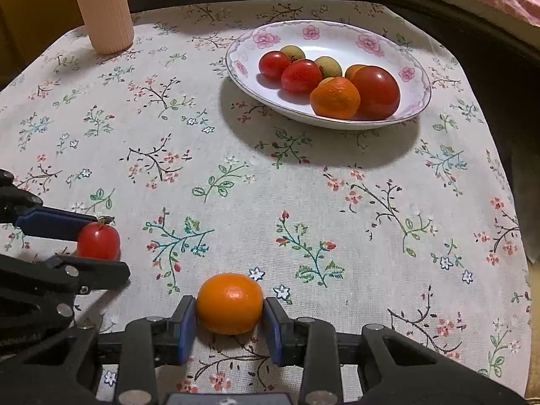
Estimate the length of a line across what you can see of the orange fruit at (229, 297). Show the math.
Actual size: about 2.8 cm
Endpoints: (226, 334), (232, 273)
Apparent size = sqrt((232 - 226)^2 + (334 - 273)^2) = 61 px
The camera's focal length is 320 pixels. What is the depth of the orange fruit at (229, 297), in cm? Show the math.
Distance = focal length * actual size / apparent size = 320 * 2.8 / 61 = 14.7 cm
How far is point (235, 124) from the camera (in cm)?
25.4
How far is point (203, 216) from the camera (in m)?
0.210
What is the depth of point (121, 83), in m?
0.307
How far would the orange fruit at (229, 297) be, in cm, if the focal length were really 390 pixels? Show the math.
Distance = focal length * actual size / apparent size = 390 * 2.8 / 61 = 17.9 cm
